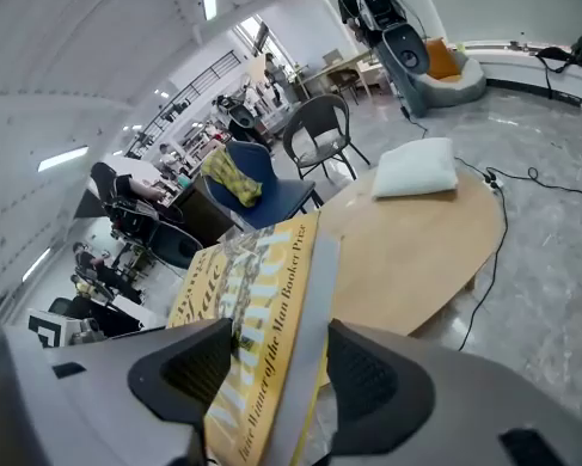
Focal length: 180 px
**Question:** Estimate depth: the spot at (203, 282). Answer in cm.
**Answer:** Roughly 13.4 cm.

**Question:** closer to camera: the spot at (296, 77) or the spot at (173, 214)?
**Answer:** The spot at (173, 214).

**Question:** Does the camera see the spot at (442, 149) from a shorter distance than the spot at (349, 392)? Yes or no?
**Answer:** No.

